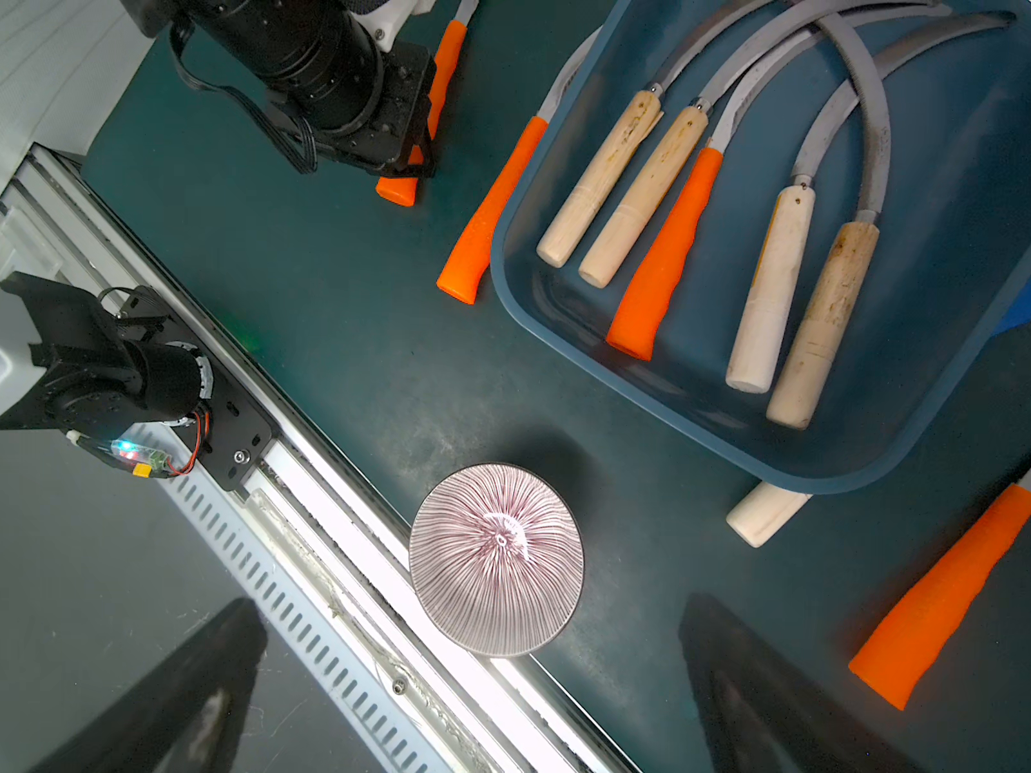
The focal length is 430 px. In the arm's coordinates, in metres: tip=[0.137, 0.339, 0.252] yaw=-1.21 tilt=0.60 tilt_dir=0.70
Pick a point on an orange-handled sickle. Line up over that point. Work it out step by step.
Orange-handled sickle: at (946, 596)
Going straight down, the gripper lands at: (528, 495)
Gap right in the image ≈ 0.248 m
Gap up in the image ≈ -0.052 m
Image right, in the arm's axes = (cos(yaw), sin(yaw)) = (cos(-1.21), sin(-1.21)) = (0.353, -0.936)
Image up, in the arm's axes = (-sin(yaw), cos(yaw)) = (0.936, 0.353)
Move = gap right · image right + gap up · image up = 0.248 · (0.353, -0.936) + (-0.052) · (0.936, 0.353) = (0.039, -0.250) m
New position = tip + move = (0.137, 0.339) + (0.039, -0.250) = (0.176, 0.089) m
Length of the move = √(0.039² + (-0.250)²) = 0.253 m
Lined up already (within 0.02 m)? 0.253 ≥ 0.02, so no
